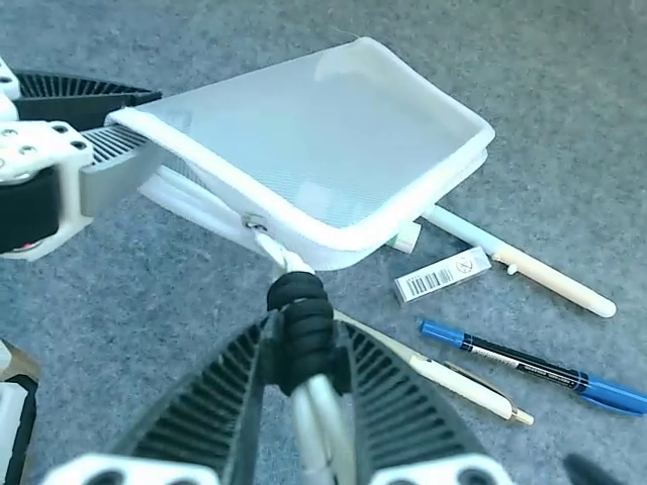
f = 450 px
Depth of pixel [221, 193] from the viewer? In this image, the depth of pixel [221, 193] is roughly 0.184m.
the depth at pixel [136, 232]? From where the picture was taken, pixel [136, 232] is about 0.292m away.
depth from camera for pixel [350, 355] Judging by eye, pixel [350, 355] is 0.111m from the camera.
Please tell me the depth of pixel [390, 328] as seen from the camera. From the lens, pixel [390, 328] is about 0.280m away.
What's the distance to pixel [156, 166] from the camera position? Relative to the camera, pixel [156, 166] sits at a depth of 0.196m.
Pick the nearer of pixel [224, 403] and pixel [66, 157]. Between pixel [224, 403] and pixel [66, 157], the one that comes first in depth is pixel [224, 403].
